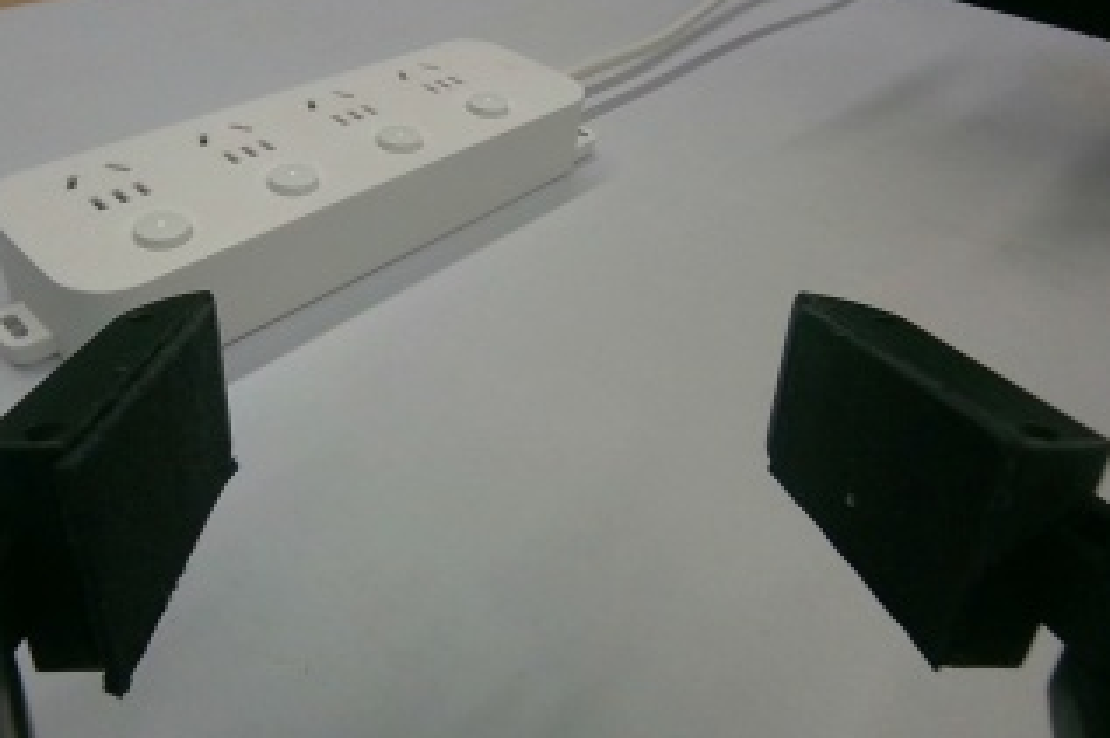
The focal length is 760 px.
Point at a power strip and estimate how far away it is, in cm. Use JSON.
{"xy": [260, 201], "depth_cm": 21.4}
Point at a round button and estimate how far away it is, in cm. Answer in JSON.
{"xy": [162, 229], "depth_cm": 19.8}
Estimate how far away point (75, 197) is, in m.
0.208
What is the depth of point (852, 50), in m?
0.432
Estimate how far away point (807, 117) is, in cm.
36.0
